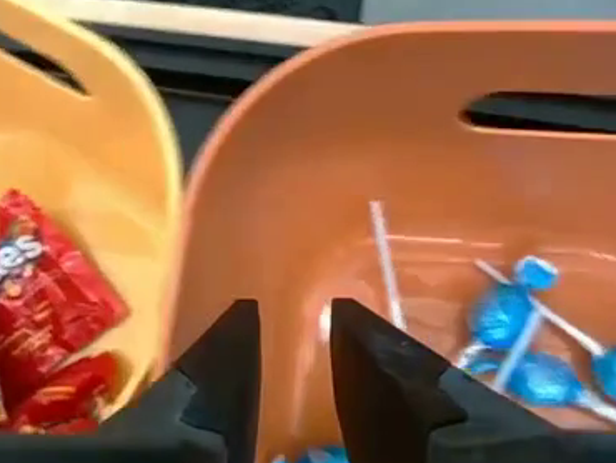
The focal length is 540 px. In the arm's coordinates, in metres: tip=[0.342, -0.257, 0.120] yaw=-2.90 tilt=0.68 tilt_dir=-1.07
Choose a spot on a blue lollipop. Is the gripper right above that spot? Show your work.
Blue lollipop: at (543, 383)
Where the gripper would land: (322, 357)
Offset right in the picture ~ 0.077 m
Offset up in the picture ~ -0.011 m
Picture right, in the arm's axes = (cos(yaw), sin(yaw)) = (cos(-2.90), sin(-2.90)) = (-0.971, -0.239)
Picture up, in the arm's axes = (-sin(yaw), cos(yaw)) = (0.239, -0.971)
Move = offset right * picture right + offset up * picture up = 0.077 * (-0.971, -0.239) + (-0.011) * (0.239, -0.971) = (-0.077, -0.008) m
Target = tip + move = (0.342, -0.257) + (-0.077, -0.008) = (0.265, -0.265) m
Distance to move = sqrt((-0.077)**2 + (-0.008)**2) = 0.077 m
Lined up (within 0.02 m)? 0.077 >= 0.02, so no
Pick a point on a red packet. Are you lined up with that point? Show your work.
Red packet: at (55, 305)
Where the gripper would land: (322, 357)
Offset right in the picture ~ -0.114 m
Offset up in the picture ~ 0.022 m
Picture right, in the arm's axes = (cos(yaw), sin(yaw)) = (cos(-2.90), sin(-2.90)) = (-0.971, -0.239)
Picture up, in the arm's axes = (-sin(yaw), cos(yaw)) = (0.239, -0.971)
Move = offset right * picture right + offset up * picture up = -0.114 * (-0.971, -0.239) + 0.022 * (0.239, -0.971) = (0.116, 0.006) m
Target = tip + move = (0.342, -0.257) + (0.116, 0.006) = (0.458, -0.251) m
Distance to move = sqrt(0.116**2 + 0.006**2) = 0.116 m
Lined up (within 0.02 m)? 0.116 >= 0.02, so no
